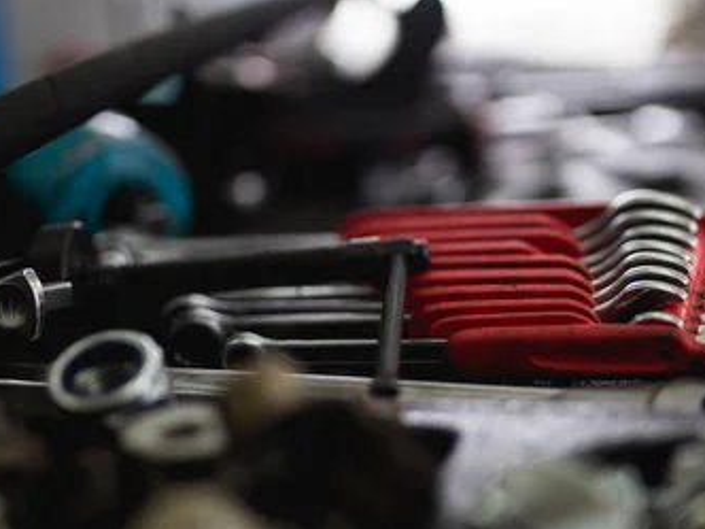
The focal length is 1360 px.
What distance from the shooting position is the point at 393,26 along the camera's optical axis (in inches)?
37.2

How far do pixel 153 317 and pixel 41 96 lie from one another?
0.37ft

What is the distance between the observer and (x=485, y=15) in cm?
225

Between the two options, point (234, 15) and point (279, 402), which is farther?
point (234, 15)

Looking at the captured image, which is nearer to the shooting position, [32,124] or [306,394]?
[306,394]

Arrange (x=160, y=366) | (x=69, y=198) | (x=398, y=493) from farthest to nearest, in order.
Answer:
(x=69, y=198)
(x=160, y=366)
(x=398, y=493)

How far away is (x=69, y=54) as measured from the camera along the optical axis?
3.80 ft

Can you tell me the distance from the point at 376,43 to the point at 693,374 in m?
0.58

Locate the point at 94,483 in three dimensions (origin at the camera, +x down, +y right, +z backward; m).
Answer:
(0.07, -0.08, -0.42)

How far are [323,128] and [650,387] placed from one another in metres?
0.50

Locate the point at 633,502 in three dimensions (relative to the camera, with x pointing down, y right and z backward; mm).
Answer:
(72, 85, -405)

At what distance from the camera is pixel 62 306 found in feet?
1.95

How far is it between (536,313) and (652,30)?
5.40 feet

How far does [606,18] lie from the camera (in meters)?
2.18

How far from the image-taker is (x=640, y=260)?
610 mm

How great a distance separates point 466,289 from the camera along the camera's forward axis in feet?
1.93

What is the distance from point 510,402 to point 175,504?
143 mm

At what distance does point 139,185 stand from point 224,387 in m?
0.29

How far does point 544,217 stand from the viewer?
2.22 ft

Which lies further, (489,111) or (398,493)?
(489,111)

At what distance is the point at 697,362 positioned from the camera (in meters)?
0.53

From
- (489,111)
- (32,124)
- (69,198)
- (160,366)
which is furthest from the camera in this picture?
(489,111)

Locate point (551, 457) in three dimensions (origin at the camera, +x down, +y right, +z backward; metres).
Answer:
(0.06, 0.06, -0.43)
